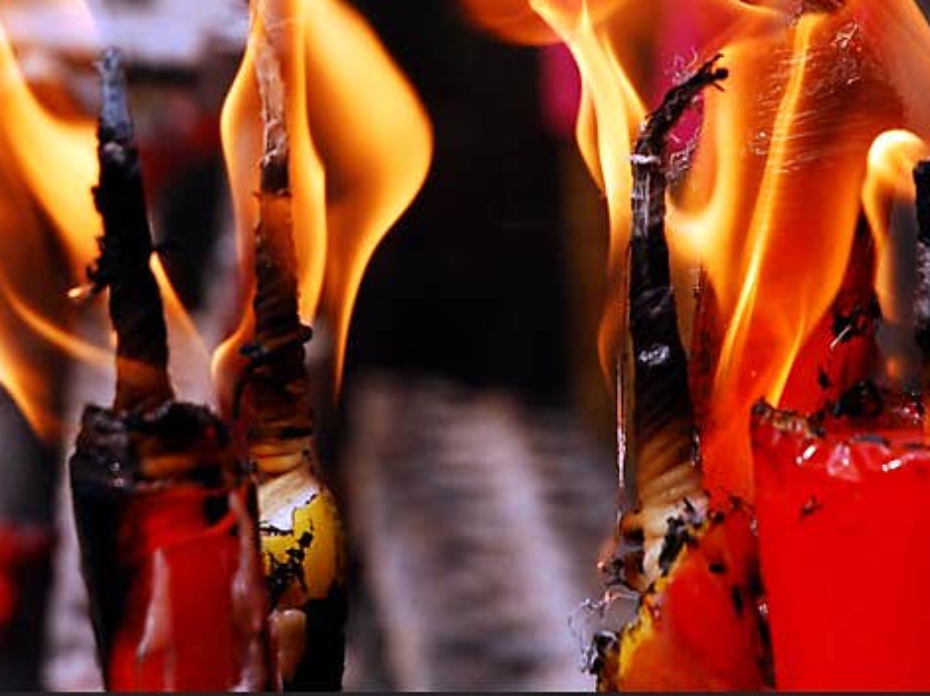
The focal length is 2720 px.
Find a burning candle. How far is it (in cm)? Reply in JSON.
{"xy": [161, 477], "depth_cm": 36.6}
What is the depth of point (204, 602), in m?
0.372
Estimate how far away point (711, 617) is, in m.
0.390
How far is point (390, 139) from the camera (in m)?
0.498
